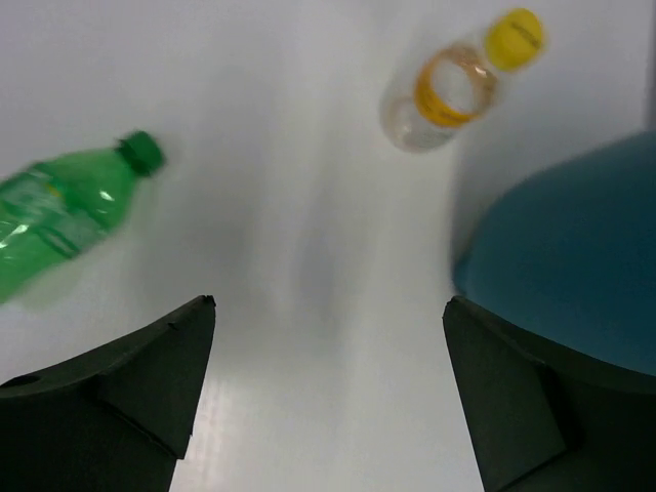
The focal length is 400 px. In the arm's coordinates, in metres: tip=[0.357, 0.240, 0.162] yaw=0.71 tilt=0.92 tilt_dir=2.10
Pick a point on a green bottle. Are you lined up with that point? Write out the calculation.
Green bottle: at (59, 205)
Where the gripper would land if it went straight down: (278, 286)
Error right in the picture ~ -0.137 m
Error up in the picture ~ 0.053 m
Picture right, in the arm's axes = (cos(yaw), sin(yaw)) = (cos(0.71), sin(0.71)) = (0.758, 0.652)
Picture up, in the arm's axes = (-sin(yaw), cos(yaw)) = (-0.652, 0.758)
Move = error right * picture right + error up * picture up = -0.137 * (0.758, 0.652) + 0.053 * (-0.652, 0.758) = (-0.138, -0.049) m
New position = tip + move = (0.357, 0.240) + (-0.138, -0.049) = (0.219, 0.191) m
Length of the move = sqrt((-0.138)**2 + (-0.049)**2) = 0.146 m
Lined up (within 0.02 m)? 0.146 >= 0.02, so no
